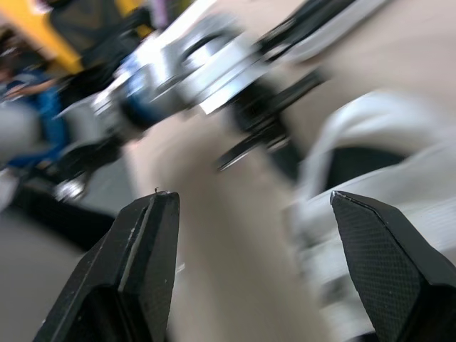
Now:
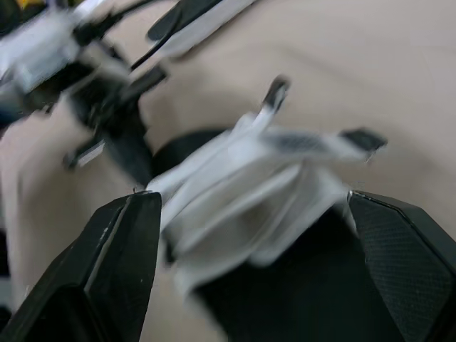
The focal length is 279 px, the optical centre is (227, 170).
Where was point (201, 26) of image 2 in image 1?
[337, 24]
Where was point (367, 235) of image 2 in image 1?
on the gripper
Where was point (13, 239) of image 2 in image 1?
hidden
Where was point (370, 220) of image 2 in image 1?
on the gripper
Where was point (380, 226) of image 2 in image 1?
on the gripper
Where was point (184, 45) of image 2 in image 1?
[316, 46]
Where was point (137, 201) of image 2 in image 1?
on the gripper
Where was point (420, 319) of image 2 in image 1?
on the gripper
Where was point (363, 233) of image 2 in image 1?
on the gripper
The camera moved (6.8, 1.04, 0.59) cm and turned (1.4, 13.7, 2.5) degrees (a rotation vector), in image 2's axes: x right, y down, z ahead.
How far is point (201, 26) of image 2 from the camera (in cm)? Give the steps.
In image 1: (337, 24)
Lens distortion: small
With the camera's turn undone = (337, 24) rotated by (-1.4, -13.7, -2.5) degrees = (259, 38)
Disparity in x = 259 - 201 = 58 px
Pixels from centre = 259 - 227 = 32 px
Depth = (focal length · move right - pixels from centre · move ahead) / disparity = (279 · 6.8 - 32 · 0.59) / 58 = (1897.2 - 18.88) / 58 = 1878.32 / 58 = 32.4 cm
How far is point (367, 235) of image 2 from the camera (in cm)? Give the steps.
In image 1: it moves with the camera, so can't triangulate
Estimated depth ≈ 8.8 cm
